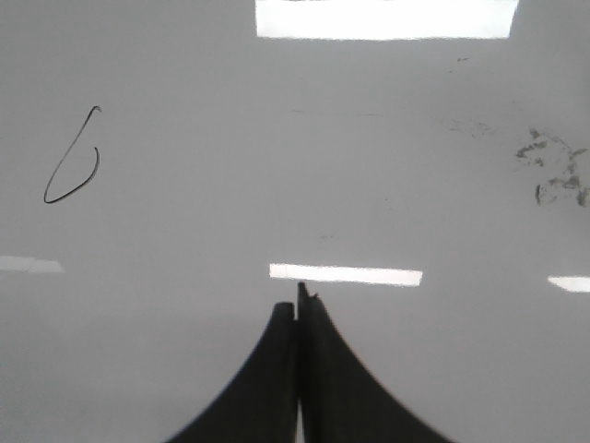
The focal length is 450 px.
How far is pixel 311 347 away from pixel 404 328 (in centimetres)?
26.0

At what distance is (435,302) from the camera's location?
0.333 meters

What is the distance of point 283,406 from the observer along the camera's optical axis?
0.070 m

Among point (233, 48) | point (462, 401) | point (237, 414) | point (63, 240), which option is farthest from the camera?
point (233, 48)

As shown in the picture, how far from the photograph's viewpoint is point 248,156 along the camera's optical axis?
35.5 cm

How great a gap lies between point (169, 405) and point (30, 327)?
0.382 ft

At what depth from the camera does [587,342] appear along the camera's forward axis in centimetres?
32.7

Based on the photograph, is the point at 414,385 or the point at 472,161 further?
the point at 472,161

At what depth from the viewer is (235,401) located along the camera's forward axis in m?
0.072

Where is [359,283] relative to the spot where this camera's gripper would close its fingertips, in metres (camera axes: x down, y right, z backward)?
(0.022, 0.047, -0.219)

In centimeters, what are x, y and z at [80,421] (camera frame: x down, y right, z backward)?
(14.7, -14.8, -32.1)

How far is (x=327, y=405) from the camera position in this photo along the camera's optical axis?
70 millimetres

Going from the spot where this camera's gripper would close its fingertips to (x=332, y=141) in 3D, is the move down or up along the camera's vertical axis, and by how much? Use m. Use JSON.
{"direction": "up", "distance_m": 0.086}

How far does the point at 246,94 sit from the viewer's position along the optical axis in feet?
1.190

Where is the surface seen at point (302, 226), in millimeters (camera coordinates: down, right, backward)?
(12, 8, -344)

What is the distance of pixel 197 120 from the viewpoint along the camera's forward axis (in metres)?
0.360

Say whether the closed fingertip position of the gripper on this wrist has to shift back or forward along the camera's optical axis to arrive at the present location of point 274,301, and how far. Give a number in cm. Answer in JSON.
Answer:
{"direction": "forward", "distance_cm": 21.8}

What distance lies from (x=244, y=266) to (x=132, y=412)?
0.417 ft

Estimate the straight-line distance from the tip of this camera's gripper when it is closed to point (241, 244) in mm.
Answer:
230

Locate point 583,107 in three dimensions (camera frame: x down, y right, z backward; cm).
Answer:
(-8.0, 22.6, -35.6)

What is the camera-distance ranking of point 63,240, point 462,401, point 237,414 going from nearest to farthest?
1. point 237,414
2. point 462,401
3. point 63,240

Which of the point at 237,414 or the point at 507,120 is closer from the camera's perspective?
the point at 237,414

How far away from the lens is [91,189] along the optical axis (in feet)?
1.156

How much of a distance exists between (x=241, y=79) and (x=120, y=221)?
14.6 centimetres

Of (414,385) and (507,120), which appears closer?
(414,385)

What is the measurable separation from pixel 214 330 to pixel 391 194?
16.7 cm

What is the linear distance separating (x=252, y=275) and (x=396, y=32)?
0.224m
